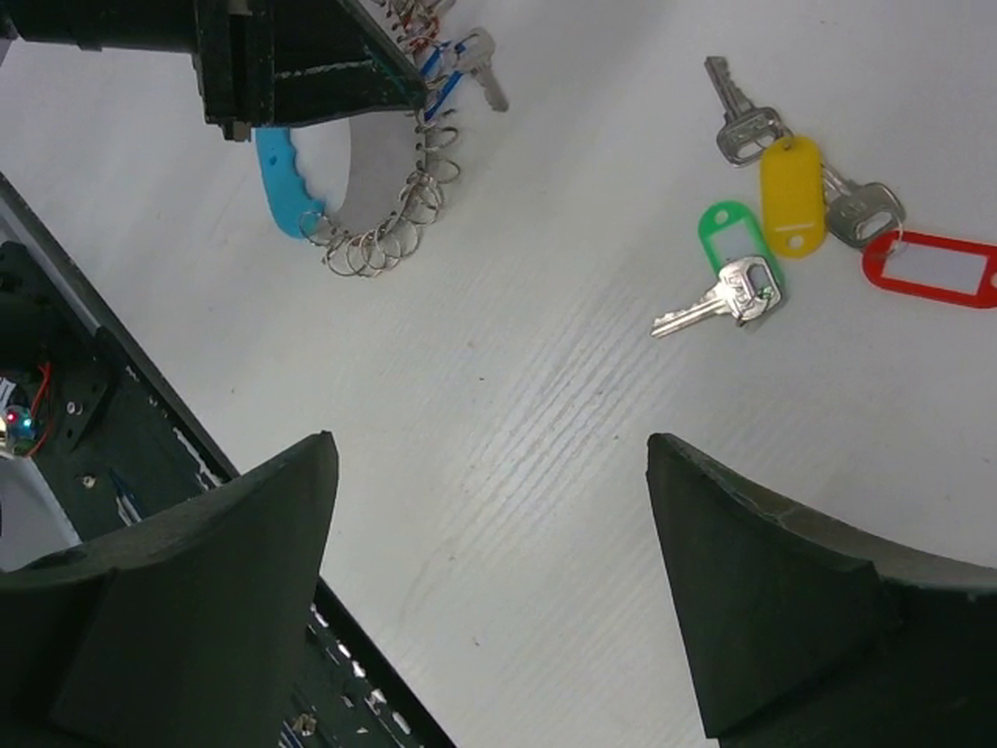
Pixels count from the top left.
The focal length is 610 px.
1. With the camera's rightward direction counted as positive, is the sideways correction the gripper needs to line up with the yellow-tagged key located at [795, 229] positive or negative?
Positive
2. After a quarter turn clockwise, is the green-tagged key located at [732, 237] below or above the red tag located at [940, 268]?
Above
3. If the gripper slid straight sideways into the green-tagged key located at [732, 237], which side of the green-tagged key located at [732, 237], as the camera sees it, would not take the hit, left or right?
Right
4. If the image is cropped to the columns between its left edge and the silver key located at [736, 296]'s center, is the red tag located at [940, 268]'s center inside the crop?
No
